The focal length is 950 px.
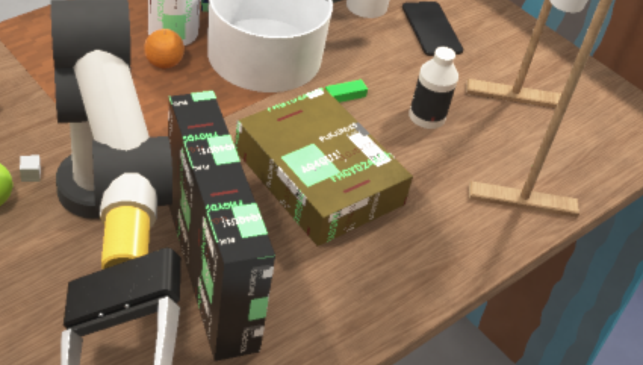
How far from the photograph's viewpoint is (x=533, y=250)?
137.7 cm

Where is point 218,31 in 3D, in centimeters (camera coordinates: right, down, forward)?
(-16.3, -24.0, 148.6)

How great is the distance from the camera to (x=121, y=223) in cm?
108.8

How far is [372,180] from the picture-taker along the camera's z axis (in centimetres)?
134.0

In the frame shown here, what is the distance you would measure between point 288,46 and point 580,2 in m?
0.440

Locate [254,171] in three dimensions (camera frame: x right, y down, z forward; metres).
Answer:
(-0.099, -0.016, 1.401)

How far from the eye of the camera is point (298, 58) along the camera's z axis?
1.496m

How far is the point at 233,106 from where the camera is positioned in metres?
1.497

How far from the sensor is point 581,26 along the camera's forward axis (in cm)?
170.0

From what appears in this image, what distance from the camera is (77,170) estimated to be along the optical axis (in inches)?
50.01

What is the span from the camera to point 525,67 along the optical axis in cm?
155.2

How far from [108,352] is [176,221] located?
0.212 m

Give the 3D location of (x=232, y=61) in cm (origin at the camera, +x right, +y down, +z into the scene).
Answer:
(-14.3, -19.4, 150.2)

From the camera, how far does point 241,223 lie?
3.545ft
